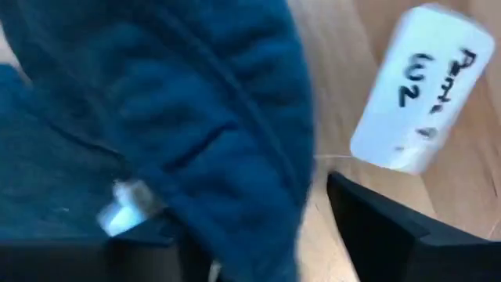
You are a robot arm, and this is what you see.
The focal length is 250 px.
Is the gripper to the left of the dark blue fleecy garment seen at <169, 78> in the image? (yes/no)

No.

